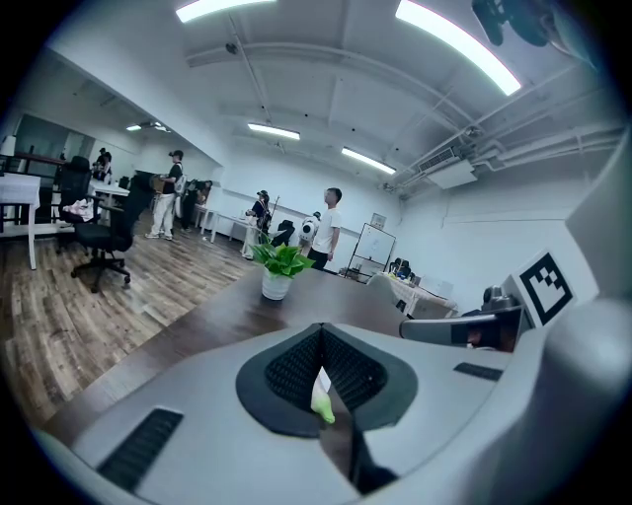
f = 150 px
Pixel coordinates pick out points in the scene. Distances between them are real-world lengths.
**What is the Euclidean distance between pixel (x=386, y=180) and pixel (x=414, y=232)?**
My estimate is 1.66 m.

**How far away from the viewer does pixel (x=386, y=180) sit?**
It's about 3.84 m away.

**distance camera pixel (x=356, y=178)**
Somewhere near 4.10 m.

